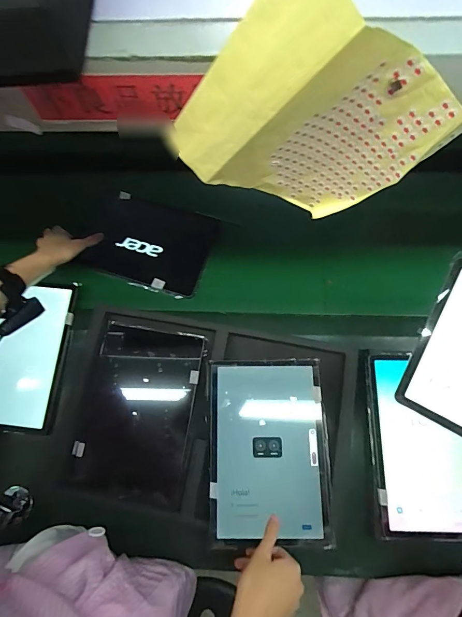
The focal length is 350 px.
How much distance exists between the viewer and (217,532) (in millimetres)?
493

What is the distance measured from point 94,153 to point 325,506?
2.700ft

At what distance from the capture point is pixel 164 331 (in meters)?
0.614

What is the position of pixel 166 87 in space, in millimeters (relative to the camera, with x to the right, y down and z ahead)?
(-36, -123, 196)

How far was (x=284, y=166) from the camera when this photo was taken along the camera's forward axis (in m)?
0.244

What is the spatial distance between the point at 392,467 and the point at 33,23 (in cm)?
60.4

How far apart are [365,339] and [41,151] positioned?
0.818 m

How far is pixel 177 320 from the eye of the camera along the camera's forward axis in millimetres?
602

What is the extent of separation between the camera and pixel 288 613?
419mm

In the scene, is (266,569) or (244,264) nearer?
(266,569)

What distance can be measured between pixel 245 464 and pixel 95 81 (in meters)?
0.490

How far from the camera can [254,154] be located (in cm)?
21.9

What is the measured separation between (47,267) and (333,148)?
1.680ft

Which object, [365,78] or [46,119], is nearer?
[365,78]

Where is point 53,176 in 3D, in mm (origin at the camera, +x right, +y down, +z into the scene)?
(-416, -309, 823)

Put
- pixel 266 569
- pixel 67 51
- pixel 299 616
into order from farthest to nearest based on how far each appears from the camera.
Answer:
pixel 299 616 → pixel 266 569 → pixel 67 51

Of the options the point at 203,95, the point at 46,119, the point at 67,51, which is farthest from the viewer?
the point at 46,119

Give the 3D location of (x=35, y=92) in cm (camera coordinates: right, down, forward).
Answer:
(-11.1, -12.3, 20.1)

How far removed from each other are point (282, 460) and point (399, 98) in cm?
46.7

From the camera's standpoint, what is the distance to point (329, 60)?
0.155 m

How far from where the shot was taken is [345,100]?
0.195 m

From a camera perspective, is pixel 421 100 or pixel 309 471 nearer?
pixel 421 100

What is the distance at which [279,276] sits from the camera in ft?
2.169
